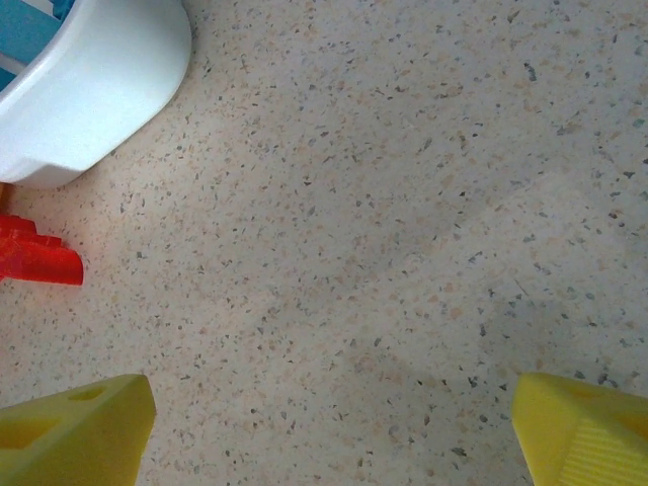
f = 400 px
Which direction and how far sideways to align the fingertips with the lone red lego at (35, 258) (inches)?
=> left by 5.8
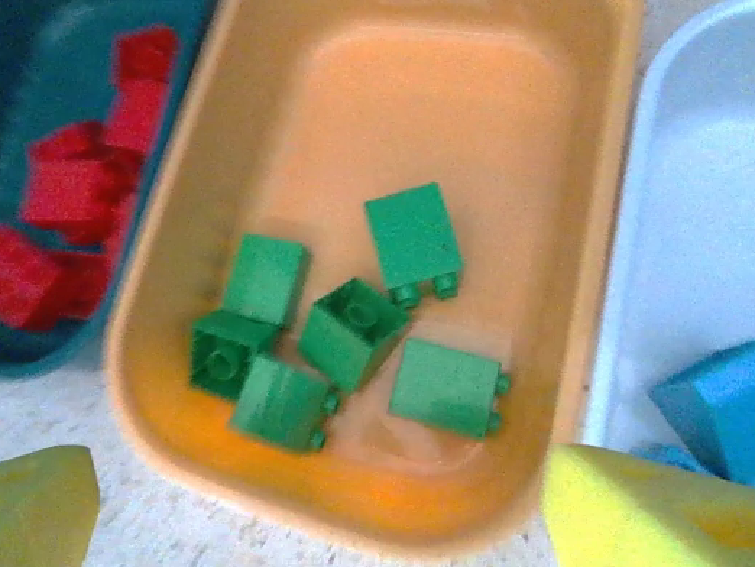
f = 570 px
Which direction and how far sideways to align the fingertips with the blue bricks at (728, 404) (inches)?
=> right by 5.0
